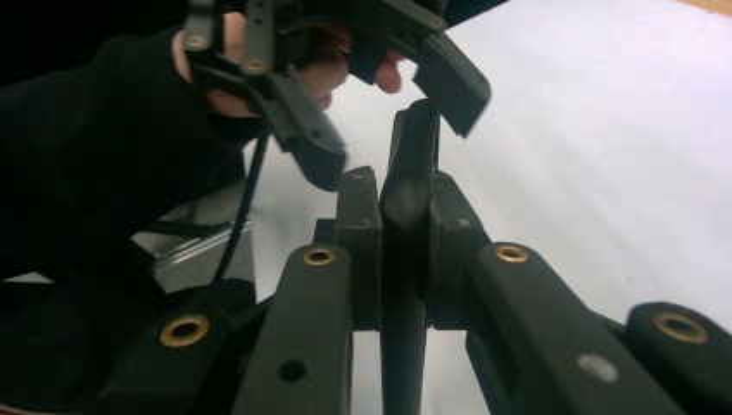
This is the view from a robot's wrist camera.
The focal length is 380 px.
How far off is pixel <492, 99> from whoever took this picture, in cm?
That's 38.3 cm.
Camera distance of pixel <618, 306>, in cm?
That's 22.0 cm.
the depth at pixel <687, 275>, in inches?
Approximately 8.6 in.
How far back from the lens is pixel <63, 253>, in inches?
That's 12.4 in.
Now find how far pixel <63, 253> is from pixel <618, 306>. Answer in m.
Close to 0.417 m.
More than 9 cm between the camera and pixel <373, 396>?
Yes
